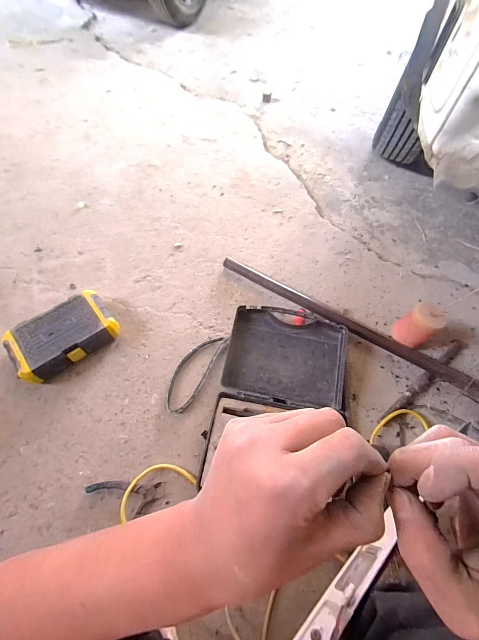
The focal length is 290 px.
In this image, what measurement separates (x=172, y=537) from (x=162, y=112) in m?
1.689

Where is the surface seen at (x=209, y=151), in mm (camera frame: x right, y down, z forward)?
(-126, -718, 1227)

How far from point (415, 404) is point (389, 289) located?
14.59 inches

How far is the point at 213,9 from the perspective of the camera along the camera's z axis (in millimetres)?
2011

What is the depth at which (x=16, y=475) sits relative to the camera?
0.623 meters

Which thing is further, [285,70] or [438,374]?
[285,70]

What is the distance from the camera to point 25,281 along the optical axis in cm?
85.9

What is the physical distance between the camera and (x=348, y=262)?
97.9 cm

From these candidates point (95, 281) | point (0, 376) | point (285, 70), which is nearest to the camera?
point (0, 376)

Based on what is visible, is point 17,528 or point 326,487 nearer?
point 326,487

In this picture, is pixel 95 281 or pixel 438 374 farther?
pixel 95 281

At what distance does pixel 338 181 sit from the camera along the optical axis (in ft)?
3.966

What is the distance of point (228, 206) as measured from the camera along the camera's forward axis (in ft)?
3.527

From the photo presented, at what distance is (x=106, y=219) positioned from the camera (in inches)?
40.04

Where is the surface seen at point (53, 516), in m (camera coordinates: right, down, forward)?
(-0.378, 0.399, 0.585)

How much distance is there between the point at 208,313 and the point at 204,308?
2.0cm

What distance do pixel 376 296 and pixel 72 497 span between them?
0.955m

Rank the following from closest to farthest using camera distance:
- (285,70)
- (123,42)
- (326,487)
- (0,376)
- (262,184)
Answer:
(326,487) → (0,376) → (262,184) → (285,70) → (123,42)

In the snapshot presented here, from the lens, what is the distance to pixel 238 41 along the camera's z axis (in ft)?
6.158

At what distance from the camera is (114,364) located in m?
0.749

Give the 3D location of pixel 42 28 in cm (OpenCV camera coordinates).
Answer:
(-116.6, -171.7, 172.3)

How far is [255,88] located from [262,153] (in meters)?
0.579

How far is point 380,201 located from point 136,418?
1.186 meters
